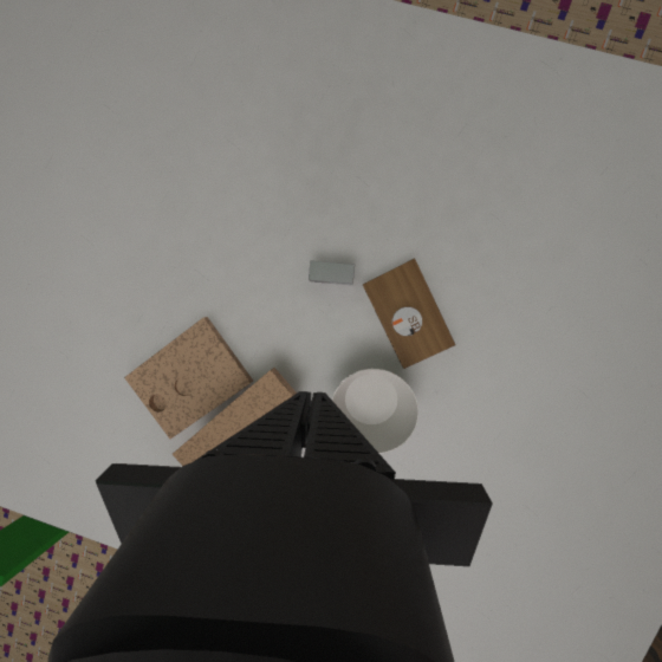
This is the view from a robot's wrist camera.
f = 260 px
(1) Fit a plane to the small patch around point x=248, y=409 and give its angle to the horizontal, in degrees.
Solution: 13
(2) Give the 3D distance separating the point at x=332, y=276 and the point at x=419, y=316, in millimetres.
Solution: 118
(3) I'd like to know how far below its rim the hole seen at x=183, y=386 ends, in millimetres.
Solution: 4
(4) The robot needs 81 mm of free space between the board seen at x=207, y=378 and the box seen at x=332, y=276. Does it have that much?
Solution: yep
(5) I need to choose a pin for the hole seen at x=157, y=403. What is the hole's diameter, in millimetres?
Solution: 26
